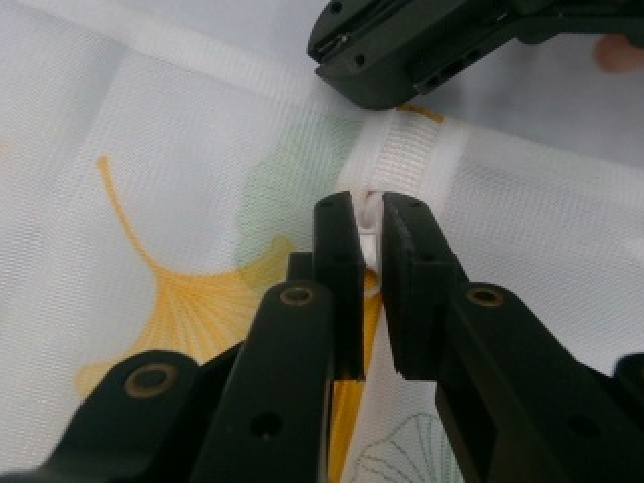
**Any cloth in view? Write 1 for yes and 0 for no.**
1

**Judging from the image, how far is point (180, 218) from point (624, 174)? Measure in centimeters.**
12.3

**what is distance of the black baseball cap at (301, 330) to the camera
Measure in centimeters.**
no black baseball cap in this image

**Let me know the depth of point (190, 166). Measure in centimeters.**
10.8

